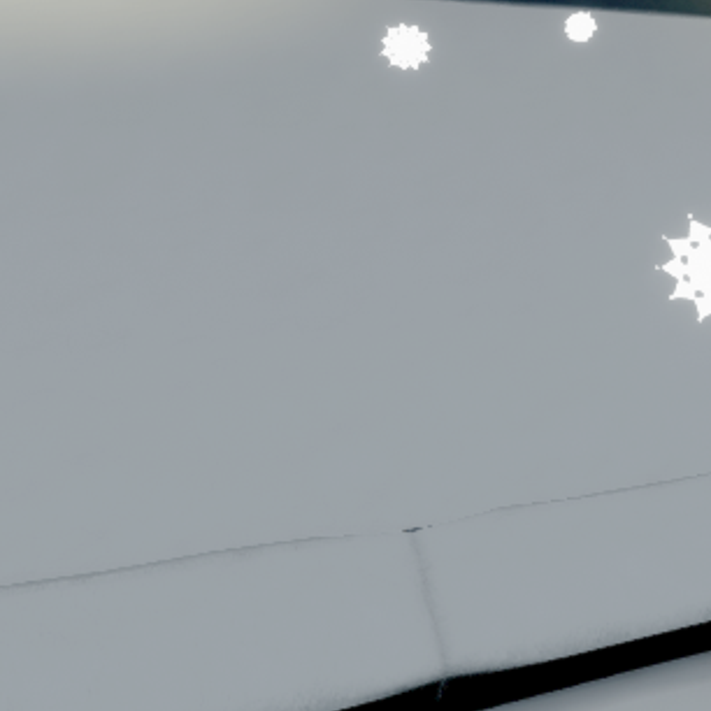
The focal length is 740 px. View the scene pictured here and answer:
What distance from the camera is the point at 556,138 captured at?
3.41 m

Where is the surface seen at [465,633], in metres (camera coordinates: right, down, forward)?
(0.25, 0.58, 1.71)

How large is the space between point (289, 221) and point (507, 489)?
129 cm

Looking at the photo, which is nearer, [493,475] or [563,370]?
[493,475]

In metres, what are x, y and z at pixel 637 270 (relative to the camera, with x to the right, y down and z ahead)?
(1.07, -0.32, 2.68)

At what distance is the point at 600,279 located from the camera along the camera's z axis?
2.64m

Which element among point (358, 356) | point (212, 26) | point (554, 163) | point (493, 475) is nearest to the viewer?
point (493, 475)

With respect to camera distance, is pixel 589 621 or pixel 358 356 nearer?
pixel 589 621

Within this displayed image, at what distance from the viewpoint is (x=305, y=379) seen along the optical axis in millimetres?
2209

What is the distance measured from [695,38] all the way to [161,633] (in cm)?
490

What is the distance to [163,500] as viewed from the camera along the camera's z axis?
6.29ft

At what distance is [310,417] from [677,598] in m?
1.03

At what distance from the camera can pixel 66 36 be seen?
12.0 feet

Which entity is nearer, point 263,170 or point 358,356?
point 358,356

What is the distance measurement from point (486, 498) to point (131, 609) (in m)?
0.84

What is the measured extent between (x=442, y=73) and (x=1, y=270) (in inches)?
95.0

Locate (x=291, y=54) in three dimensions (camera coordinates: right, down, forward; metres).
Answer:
(-0.34, -1.58, 3.77)

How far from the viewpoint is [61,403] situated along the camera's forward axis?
2.10m

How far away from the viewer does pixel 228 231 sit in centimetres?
266

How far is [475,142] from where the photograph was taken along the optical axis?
328cm

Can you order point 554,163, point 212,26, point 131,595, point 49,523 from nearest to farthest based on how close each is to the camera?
point 131,595, point 49,523, point 554,163, point 212,26

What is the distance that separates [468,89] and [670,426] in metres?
2.23

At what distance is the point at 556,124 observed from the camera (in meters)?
3.49
